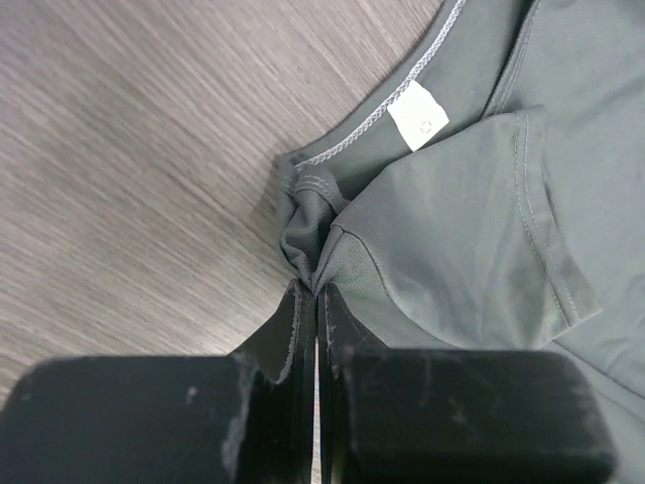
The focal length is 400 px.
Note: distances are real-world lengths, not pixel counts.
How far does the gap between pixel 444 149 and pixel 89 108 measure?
6.46 inches

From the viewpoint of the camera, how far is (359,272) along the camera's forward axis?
19.1 cm

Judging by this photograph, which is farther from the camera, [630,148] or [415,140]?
[630,148]

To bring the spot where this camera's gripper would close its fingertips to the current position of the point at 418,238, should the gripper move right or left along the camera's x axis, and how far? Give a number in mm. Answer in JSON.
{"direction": "right", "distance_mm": 54}

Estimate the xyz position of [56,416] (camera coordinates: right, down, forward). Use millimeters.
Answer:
(-21, 14, 31)

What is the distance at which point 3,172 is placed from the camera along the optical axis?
14.0cm

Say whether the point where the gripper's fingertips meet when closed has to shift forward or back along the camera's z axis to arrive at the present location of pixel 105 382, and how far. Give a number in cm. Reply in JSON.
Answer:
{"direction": "back", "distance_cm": 11.6}

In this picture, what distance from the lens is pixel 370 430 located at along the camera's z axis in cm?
3.3

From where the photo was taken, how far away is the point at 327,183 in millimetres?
183

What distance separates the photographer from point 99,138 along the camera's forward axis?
149mm

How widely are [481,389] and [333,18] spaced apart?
18.2cm

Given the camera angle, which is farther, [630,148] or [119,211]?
[630,148]

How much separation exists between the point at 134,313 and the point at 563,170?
26.5cm

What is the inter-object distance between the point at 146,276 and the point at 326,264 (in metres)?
0.076

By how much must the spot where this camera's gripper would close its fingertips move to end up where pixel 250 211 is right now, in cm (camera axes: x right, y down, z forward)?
(-3.0, -3.3, 3.0)

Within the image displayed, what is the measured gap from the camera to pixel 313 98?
180mm

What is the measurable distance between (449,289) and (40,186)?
0.667 ft

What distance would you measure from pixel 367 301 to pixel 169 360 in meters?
0.172

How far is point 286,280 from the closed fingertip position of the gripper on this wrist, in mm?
48

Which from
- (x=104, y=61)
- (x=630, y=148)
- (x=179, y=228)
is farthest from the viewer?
(x=630, y=148)

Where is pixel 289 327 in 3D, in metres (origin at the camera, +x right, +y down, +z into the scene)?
(-0.008, 0.021, 0.099)

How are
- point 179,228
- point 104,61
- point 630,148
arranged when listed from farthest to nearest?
point 630,148 > point 179,228 > point 104,61

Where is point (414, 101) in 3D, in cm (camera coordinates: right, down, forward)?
(4.6, -7.2, 20.0)

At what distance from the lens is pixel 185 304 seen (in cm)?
17.7

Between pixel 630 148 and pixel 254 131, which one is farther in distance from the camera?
pixel 630 148

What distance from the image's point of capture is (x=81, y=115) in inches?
5.73

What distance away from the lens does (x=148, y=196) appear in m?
0.161
